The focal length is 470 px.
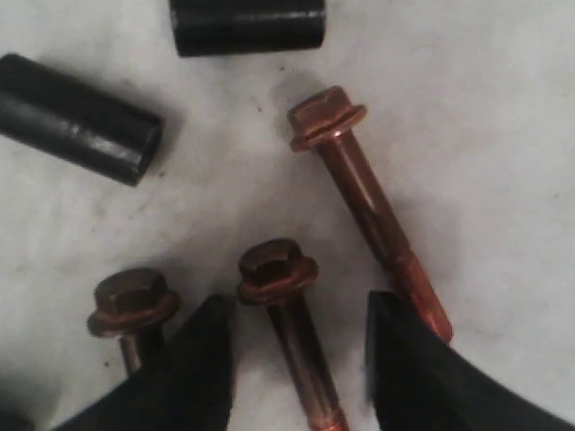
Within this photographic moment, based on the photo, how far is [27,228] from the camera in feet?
0.40

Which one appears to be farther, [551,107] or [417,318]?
[551,107]

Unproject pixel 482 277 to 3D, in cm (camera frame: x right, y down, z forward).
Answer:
(6.1, 2.0, 14.8)

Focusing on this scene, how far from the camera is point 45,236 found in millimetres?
124

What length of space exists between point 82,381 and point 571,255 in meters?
0.15

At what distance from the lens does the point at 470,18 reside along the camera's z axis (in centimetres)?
14.1

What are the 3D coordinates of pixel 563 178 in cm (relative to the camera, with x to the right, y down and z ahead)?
(8.8, -1.2, 15.1)

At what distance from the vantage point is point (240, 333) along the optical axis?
0.444ft

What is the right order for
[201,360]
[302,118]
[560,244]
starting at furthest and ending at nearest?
[560,244], [302,118], [201,360]

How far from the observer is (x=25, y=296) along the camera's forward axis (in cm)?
12.4

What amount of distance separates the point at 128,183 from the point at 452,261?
9.7 centimetres

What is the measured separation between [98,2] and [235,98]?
42 millimetres

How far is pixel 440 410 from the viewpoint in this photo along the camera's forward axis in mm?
69

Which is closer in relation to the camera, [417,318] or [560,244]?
[417,318]

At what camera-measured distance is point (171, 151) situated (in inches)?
5.03

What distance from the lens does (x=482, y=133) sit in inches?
5.69

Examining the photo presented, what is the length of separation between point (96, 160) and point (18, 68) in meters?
0.03

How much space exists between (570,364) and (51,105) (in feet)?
0.56

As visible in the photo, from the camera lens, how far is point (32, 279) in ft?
0.41

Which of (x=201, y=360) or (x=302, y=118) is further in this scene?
(x=302, y=118)

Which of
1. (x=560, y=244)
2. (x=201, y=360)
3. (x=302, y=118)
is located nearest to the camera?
(x=201, y=360)

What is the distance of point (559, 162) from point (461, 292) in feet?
0.17

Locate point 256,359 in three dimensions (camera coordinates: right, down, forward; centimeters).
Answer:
(-0.9, 4.1, 13.7)
